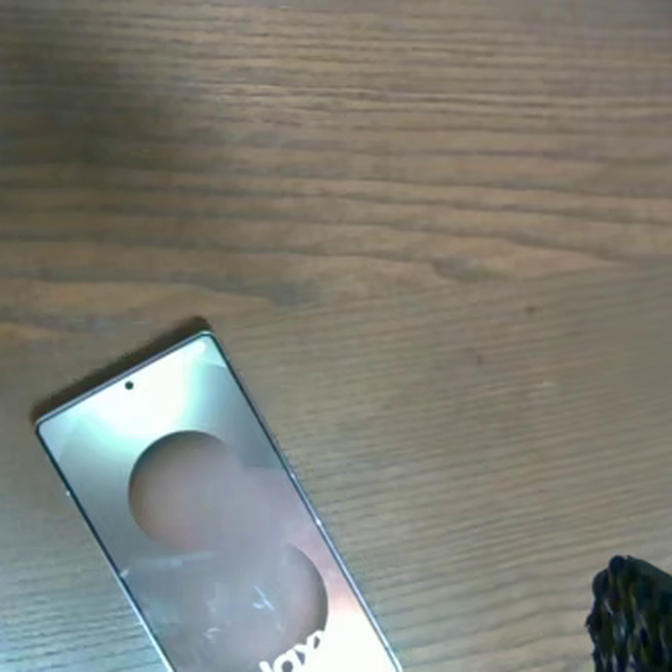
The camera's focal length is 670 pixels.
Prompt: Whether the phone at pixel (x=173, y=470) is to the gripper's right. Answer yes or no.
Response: No.

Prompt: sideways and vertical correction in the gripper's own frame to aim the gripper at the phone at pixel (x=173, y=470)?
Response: Move the gripper 1.7 in to the left and 3.0 in down.

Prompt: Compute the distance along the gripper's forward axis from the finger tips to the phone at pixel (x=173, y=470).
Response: It's 5.5 in.

